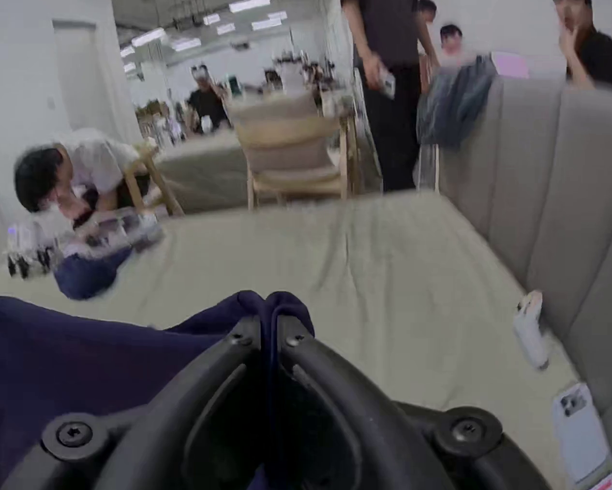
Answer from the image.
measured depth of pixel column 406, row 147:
1294 mm.
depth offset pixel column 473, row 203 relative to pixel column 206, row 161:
-1216 mm.
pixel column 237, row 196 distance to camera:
2008 mm.
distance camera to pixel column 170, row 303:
568 mm.
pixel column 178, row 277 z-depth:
649 mm.
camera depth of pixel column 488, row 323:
418 mm.
